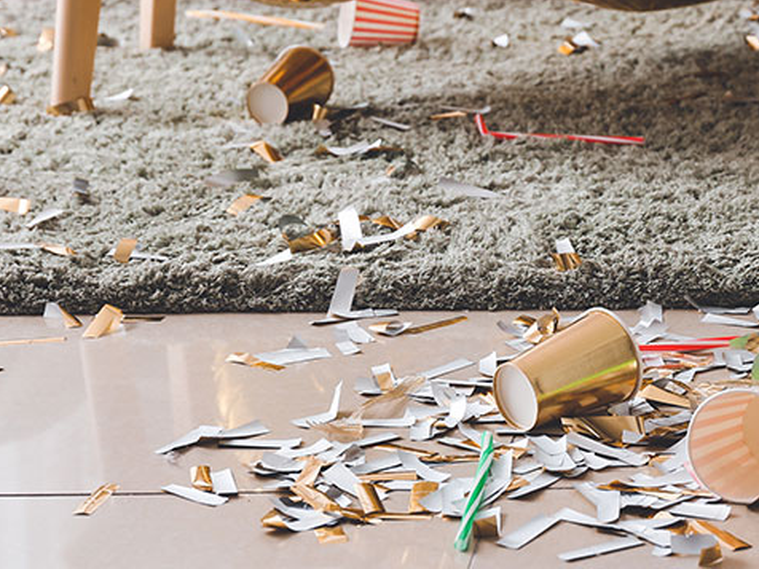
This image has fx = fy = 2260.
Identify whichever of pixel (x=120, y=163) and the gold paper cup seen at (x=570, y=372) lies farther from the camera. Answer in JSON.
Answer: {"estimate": "pixel (x=120, y=163)"}
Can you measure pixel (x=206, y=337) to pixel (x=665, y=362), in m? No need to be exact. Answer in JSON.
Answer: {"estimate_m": 0.3}
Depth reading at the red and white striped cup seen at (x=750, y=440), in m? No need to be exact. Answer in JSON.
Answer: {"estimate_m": 1.4}
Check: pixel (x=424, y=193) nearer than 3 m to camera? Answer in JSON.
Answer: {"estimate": true}
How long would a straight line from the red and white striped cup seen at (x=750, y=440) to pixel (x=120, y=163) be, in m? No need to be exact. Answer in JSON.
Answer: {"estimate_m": 0.7}
